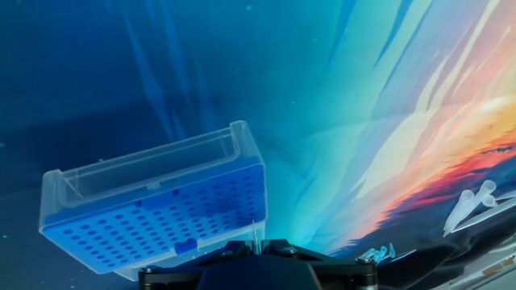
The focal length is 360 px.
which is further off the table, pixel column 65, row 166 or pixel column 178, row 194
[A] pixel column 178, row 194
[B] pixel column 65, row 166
A
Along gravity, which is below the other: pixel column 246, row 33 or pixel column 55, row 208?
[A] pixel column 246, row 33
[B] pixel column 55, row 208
A
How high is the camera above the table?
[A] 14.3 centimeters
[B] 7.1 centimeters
A
